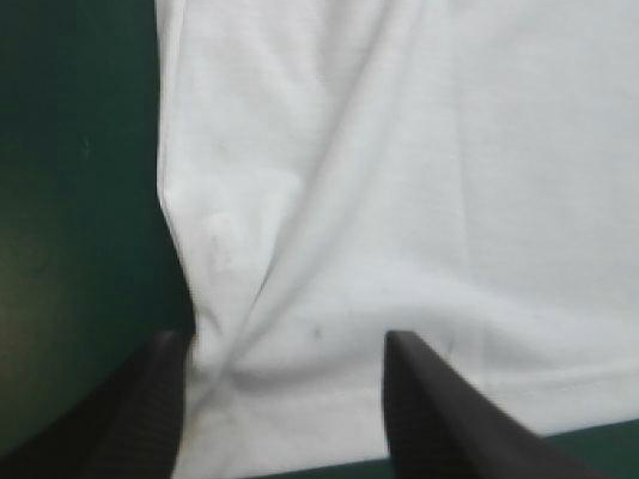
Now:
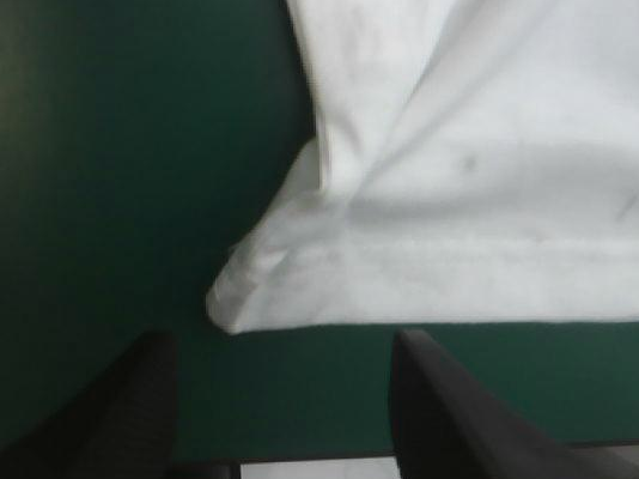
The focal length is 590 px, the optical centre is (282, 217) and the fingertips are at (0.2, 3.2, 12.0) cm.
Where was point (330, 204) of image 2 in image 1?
[202, 373]
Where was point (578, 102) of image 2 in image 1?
[386, 277]
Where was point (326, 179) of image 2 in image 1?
[196, 355]
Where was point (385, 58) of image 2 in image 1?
[233, 266]
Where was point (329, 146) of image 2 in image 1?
[201, 332]
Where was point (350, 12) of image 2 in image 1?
[209, 240]
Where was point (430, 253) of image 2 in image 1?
[308, 407]
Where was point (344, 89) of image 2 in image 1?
[207, 291]
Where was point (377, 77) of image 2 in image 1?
[228, 280]
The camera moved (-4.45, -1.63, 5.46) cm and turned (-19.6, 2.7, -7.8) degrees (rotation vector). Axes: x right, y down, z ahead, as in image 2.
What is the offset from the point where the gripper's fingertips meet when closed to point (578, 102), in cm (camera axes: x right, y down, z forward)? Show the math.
In image 1: (386, 277)
Lens distortion: small
Corrected for the turn = (386, 277) rotated by (19.6, -2.7, 7.8) degrees = (364, 85)
Shift in x = 364 − 578 = -214 px
Pixels from centre = 364 − 282 = 82 px
Depth = (focal length × move right − pixels from centre × move ahead) / shift = (590 × (-4.45) − 82 × 5.46) / (-214) = (-2625.5 − 447.72) / (-214) = -3073.22 / (-214) = 14.4 cm
Right of the camera = (x − centre x) × depth / focal length = (578 − 282) × 14.4 / 590 = 7.2 cm
Down from the camera = (y − centre y) × depth / focal length = (102 − 217) × 14.4 / 590 = -2.8 cm
Offset = (right, down, depth) − fingertips = (7.2, -2.8, 14.4) − (0.2, 3.2, 12.0) = (7.0, -6.0, 2.4) cm
Between the fingers? no
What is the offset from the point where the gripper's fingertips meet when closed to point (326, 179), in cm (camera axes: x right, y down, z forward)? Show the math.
In image 1: (196, 355)
Lens distortion: small
Corrected for the turn = (196, 355) rotated by (19.6, -2.7, 7.8) degrees = (165, 137)
Shift in x = 165 − 326 = -161 px
Pixels from centre = 165 − 282 = -117 px
Depth = (focal length × move right − pixels from centre × move ahead) / shift = (590 × (-4.45) − (-117) × 5.46) / (-161) = (-2625.5 − (-638.82)) / (-161) = -1986.68 / (-161) = 12.3 cm
Right of the camera = (x − centre x) × depth / focal length = (326 − 282) × 12.3 / 590 = 0.9 cm
Down from the camera = (y − centre y) × depth / focal length = (179 − 217) × 12.3 / 590 = -0.8 cm
Offset = (right, down, depth) − fingertips = (0.9, -0.8, 12.3) − (0.2, 3.2, 12.0) = (0.7, -4.0, 0.3) cm
Between the fingers? no
